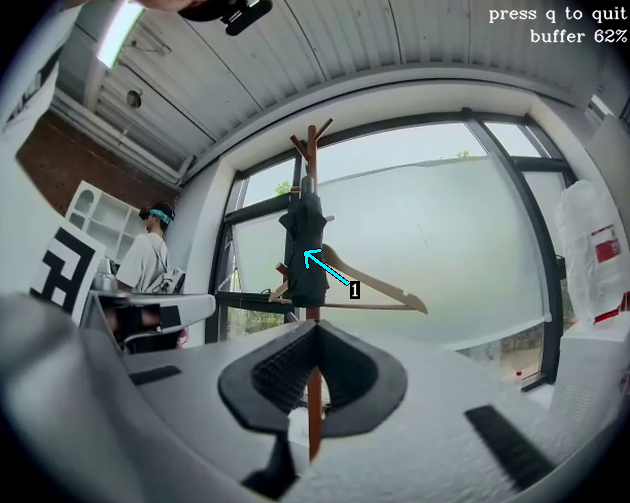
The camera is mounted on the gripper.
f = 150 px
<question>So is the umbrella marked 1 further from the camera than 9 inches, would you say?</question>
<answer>yes</answer>
